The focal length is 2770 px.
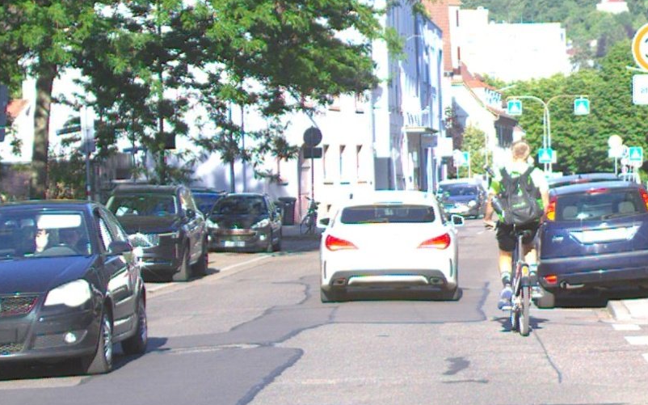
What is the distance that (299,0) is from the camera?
188 ft

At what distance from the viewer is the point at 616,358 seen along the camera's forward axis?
75.3 ft

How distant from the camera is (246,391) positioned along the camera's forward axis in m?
20.3

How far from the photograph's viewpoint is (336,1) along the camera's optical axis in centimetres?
6420

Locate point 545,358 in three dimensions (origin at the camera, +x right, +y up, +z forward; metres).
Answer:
(1.87, -1.31, 23.29)

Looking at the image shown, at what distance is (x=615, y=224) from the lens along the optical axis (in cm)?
3300

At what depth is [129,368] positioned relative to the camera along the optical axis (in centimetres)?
2312

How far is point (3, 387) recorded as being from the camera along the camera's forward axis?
2314 cm

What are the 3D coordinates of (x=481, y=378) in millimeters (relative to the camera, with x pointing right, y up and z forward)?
(1198, -1331, 21057)

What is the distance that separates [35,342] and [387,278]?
489 inches

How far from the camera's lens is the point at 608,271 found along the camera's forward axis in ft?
108

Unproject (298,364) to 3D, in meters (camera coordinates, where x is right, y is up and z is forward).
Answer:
(-0.21, -1.35, 23.32)

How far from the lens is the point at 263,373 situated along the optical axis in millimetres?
22307
